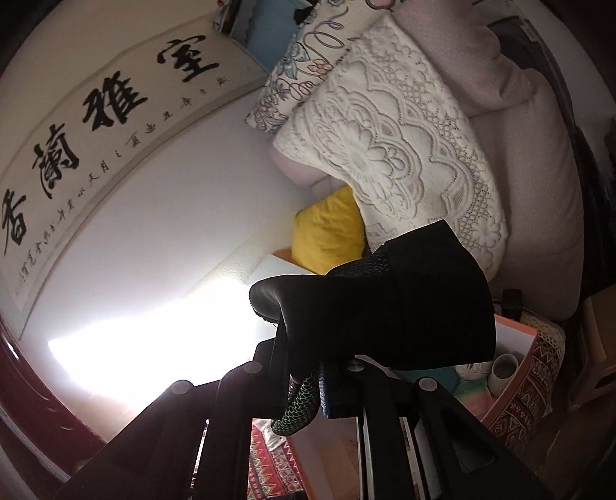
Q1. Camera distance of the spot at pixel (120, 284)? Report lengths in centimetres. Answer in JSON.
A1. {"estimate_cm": 76.3}

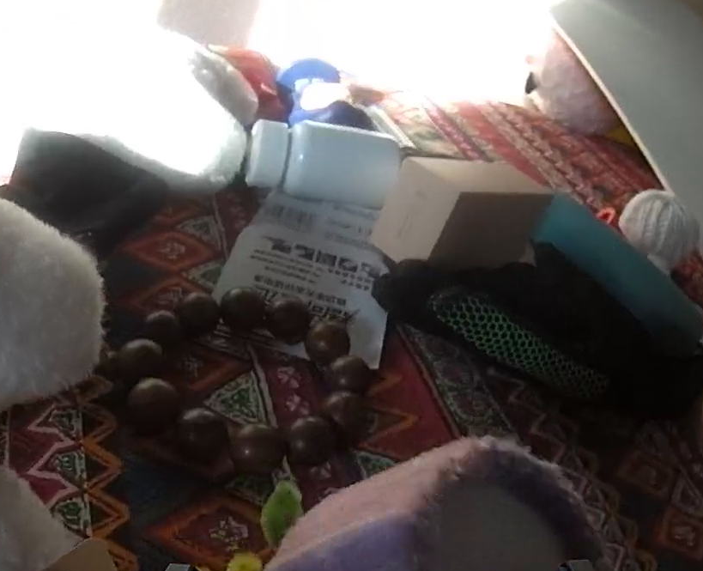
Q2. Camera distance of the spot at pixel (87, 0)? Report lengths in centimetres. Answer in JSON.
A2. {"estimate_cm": 31.5}

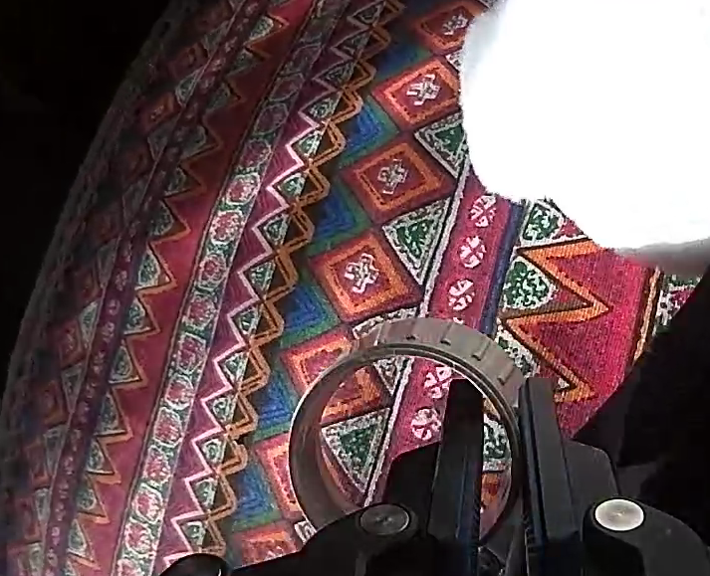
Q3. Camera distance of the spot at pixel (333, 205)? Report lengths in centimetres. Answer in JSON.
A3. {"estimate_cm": 26.6}

